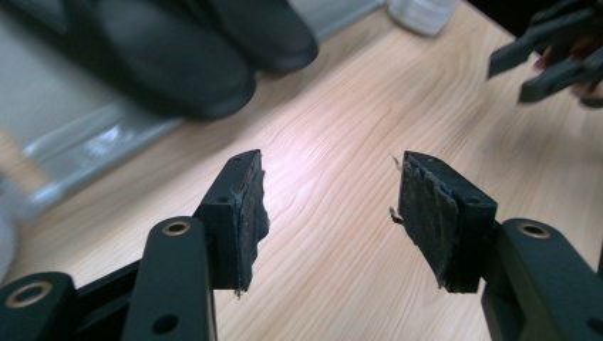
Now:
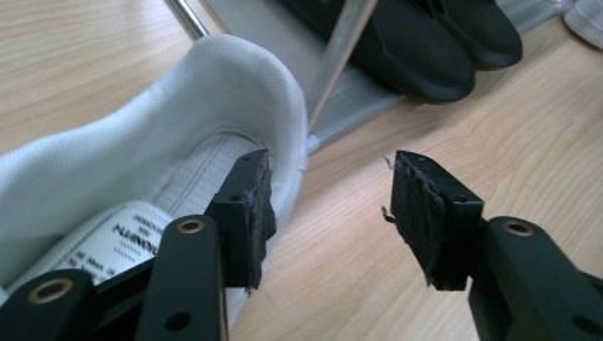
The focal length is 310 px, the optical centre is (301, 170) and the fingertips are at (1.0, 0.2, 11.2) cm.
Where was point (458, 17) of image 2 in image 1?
[247, 28]
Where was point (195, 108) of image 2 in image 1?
out of view
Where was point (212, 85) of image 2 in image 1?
out of view
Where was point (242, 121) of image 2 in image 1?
out of view
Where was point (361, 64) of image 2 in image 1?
[127, 92]
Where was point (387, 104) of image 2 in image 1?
[164, 130]
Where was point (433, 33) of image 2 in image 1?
[207, 47]
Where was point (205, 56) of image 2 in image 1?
out of view
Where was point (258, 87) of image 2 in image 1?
out of view
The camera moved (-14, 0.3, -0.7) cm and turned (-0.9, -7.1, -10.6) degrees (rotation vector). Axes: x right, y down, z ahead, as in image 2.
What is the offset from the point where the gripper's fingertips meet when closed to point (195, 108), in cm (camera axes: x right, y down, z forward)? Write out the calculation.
Same point in image 1: out of view, so can't triangulate
Estimated depth: about 16.9 cm
Right of the camera = (x - centre x) * depth / focal length = (195 - 301) * 16.9 / 310 = -5.8 cm
Down from the camera = (y - centre y) * depth / focal length = (108 - 170) * 16.9 / 310 = -3.4 cm
Offset = (right, down, depth) - fingertips = (-5.8, -3.4, 16.9) - (1.0, 0.2, 11.2) = (-6.8, -3.6, 5.7) cm
If I closed now, would that point be between the fingertips? no
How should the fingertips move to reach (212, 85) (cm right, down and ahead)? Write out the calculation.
Same point in image 1: out of view, so can't triangulate
Estimated depth: about 16.2 cm
Right of the camera = (x - centre x) * depth / focal length = (212 - 301) * 16.2 / 310 = -4.7 cm
Down from the camera = (y - centre y) * depth / focal length = (85 - 170) * 16.2 / 310 = -4.4 cm
Offset = (right, down, depth) - fingertips = (-4.7, -4.4, 16.2) - (1.0, 0.2, 11.2) = (-5.7, -4.6, 5.0) cm
If I closed now, would that point be between the fingertips? no
